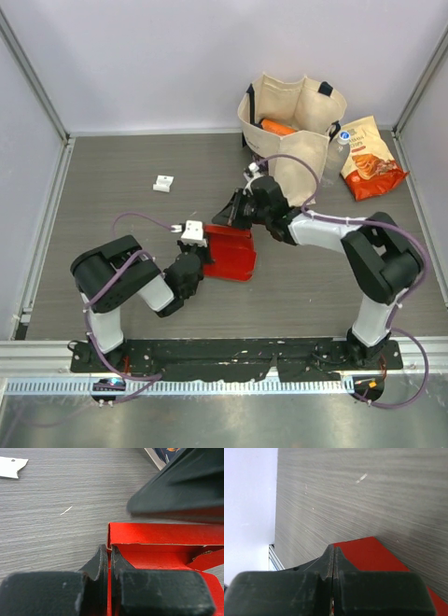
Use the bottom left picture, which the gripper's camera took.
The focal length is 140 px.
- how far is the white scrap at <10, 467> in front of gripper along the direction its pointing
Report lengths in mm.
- Roughly 171 mm.
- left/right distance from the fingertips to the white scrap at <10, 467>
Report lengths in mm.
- Left by 181 mm.
